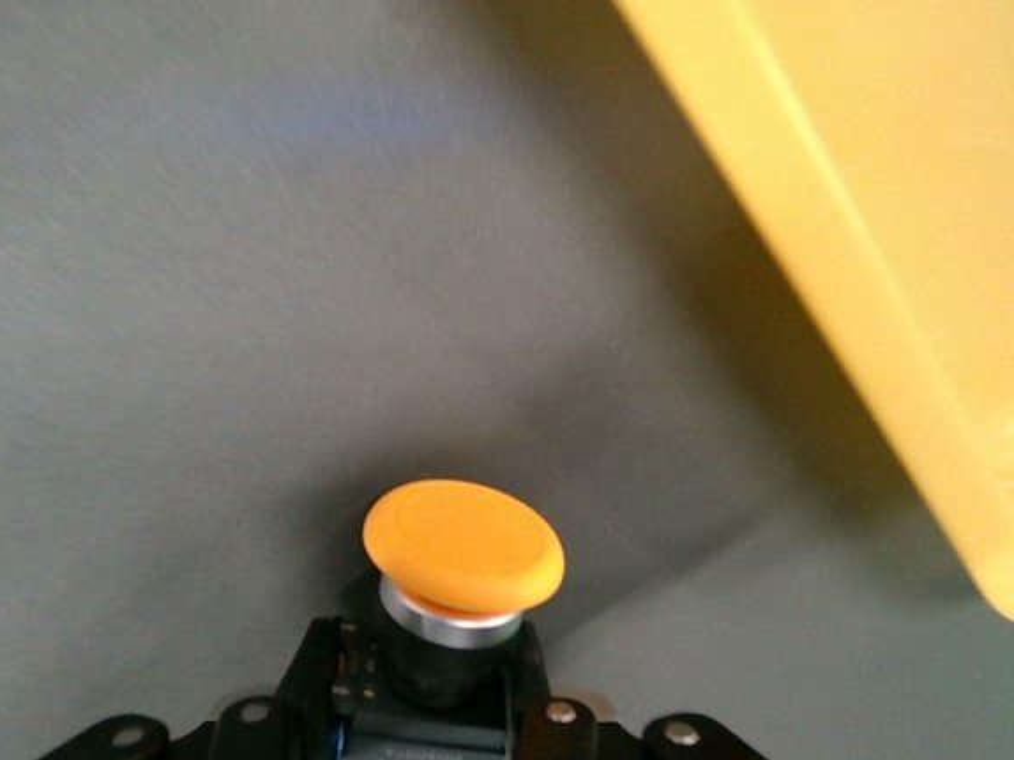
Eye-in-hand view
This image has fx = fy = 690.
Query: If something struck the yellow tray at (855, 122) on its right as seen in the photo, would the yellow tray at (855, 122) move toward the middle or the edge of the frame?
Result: The middle
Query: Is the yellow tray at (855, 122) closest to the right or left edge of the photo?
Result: Right
